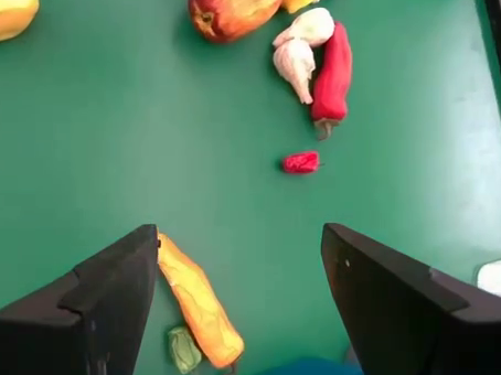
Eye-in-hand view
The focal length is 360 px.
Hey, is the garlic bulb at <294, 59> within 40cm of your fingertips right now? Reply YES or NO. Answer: YES
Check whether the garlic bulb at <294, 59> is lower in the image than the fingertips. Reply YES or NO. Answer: NO
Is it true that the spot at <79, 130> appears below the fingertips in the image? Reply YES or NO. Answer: NO
